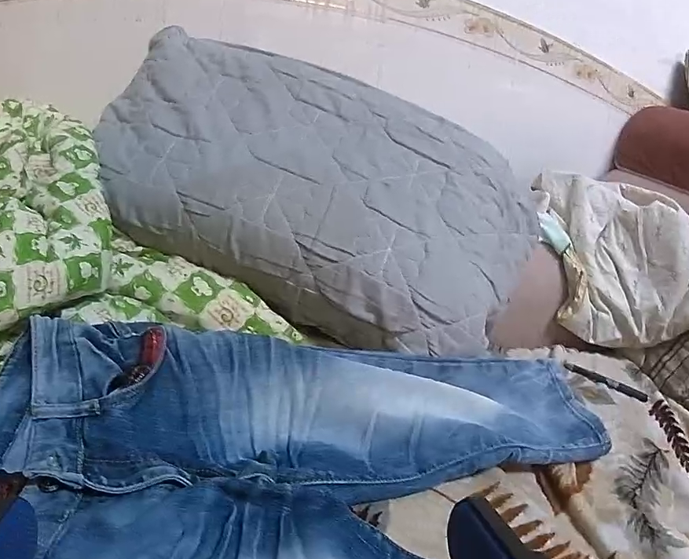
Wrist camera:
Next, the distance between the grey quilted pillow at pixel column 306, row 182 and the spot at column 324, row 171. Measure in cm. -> I'd say 2.9 cm.
